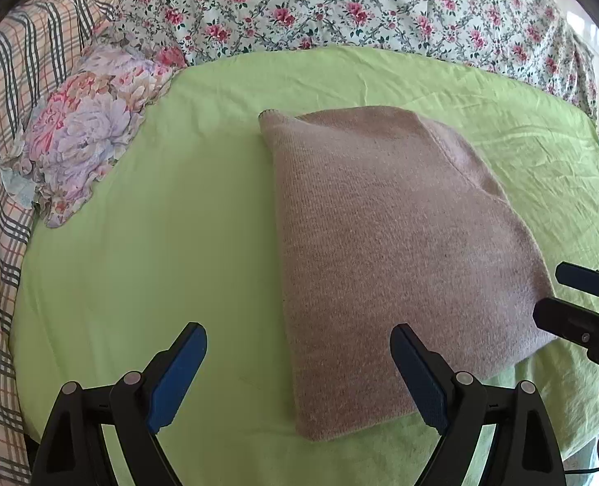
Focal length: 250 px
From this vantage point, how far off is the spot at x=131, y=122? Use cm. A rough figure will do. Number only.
38

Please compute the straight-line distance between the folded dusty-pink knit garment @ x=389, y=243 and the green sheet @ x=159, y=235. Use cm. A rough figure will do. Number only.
22

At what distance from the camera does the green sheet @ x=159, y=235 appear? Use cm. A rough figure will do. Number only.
24

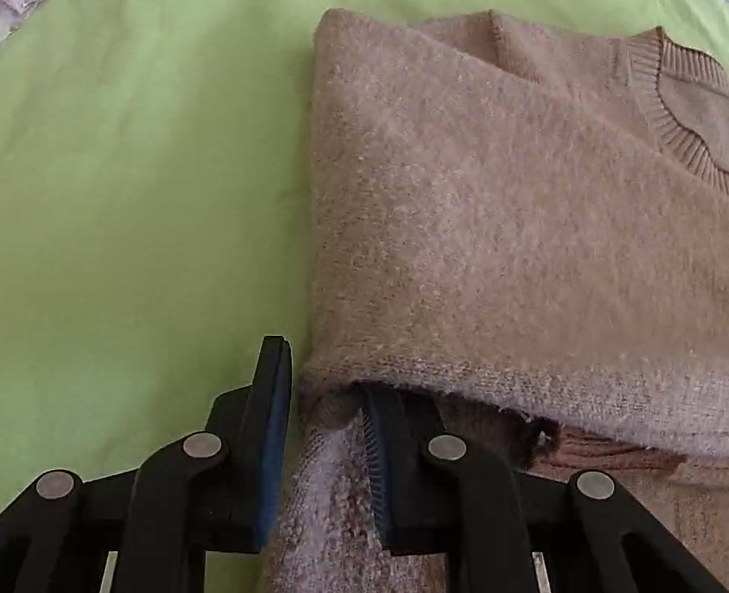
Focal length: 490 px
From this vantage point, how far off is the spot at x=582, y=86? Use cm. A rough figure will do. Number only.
20

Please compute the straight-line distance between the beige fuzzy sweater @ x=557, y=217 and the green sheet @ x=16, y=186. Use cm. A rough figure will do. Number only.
19

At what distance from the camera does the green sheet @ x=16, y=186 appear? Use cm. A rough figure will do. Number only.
14

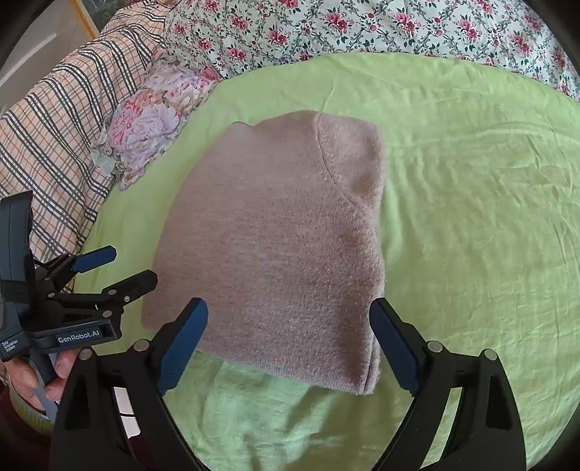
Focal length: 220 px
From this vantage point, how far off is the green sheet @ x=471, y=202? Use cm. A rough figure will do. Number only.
17

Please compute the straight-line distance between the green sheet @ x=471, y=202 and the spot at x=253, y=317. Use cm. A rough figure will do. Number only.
23

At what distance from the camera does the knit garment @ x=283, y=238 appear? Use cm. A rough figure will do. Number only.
17

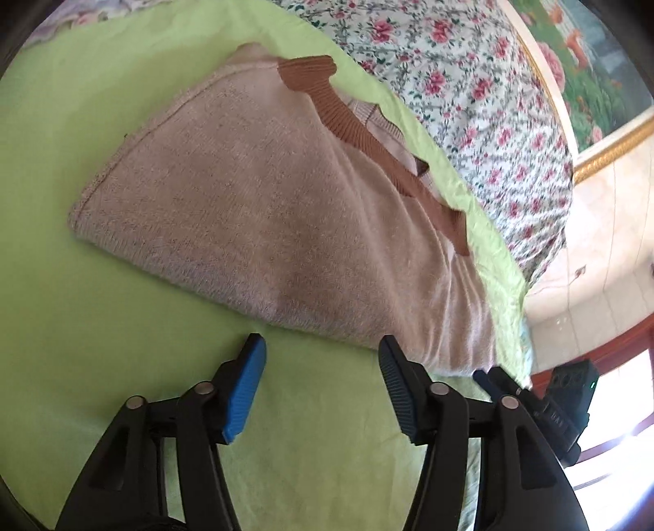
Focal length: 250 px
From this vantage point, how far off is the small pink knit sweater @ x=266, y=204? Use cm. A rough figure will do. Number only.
13

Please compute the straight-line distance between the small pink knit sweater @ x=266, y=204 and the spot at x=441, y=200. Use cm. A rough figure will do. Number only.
37

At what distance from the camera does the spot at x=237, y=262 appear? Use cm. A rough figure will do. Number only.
11

